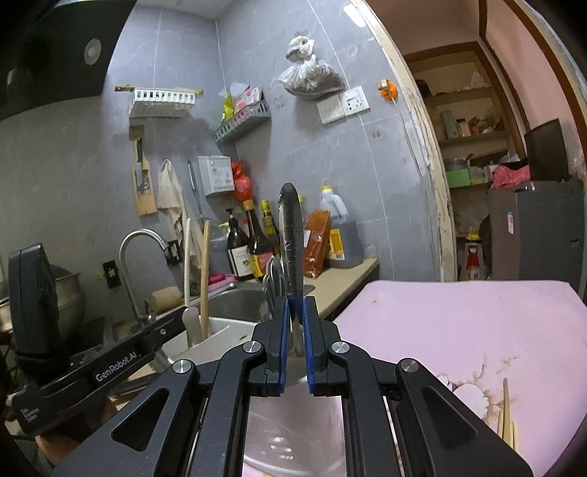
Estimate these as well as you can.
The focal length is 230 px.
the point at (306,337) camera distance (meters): 0.087
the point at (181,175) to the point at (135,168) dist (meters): 0.187
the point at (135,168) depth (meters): 0.611
